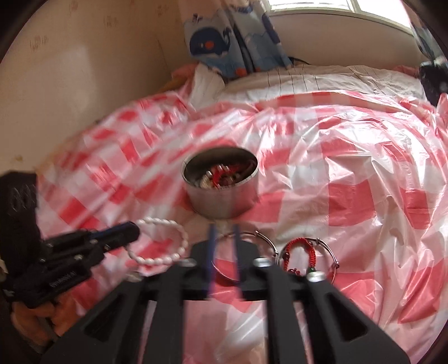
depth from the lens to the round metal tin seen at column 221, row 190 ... 18.1 centimetres
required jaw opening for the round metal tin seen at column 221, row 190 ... 8.6 centimetres
